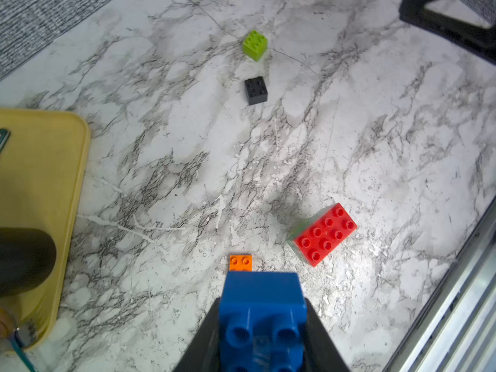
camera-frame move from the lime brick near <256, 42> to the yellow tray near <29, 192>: 0.31 metres left, 0.23 metres down and 0.05 metres back
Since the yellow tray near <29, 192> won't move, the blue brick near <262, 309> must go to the left in the image to meet it.
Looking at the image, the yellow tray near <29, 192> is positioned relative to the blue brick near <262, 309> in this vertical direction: up.
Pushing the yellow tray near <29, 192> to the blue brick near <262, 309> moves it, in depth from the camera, closer
